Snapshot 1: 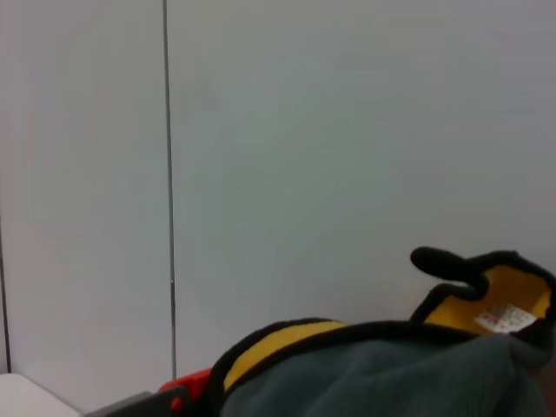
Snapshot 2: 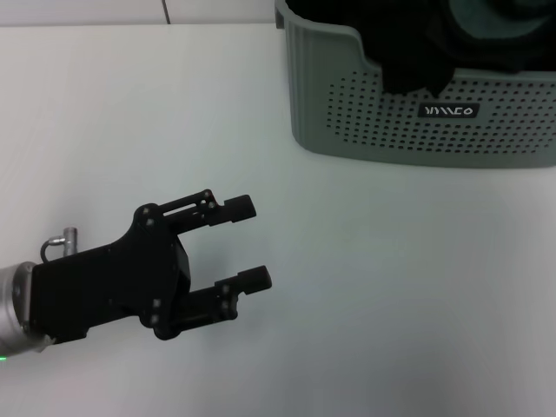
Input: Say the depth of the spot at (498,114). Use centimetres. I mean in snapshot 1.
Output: 34.5
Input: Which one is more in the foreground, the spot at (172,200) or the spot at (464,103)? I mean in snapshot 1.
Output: spot at (464,103)
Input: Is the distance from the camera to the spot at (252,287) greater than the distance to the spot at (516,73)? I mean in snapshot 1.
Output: Yes.
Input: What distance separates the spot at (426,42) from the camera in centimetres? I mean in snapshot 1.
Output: 36.6
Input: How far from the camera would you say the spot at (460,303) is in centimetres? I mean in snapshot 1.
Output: 35.1
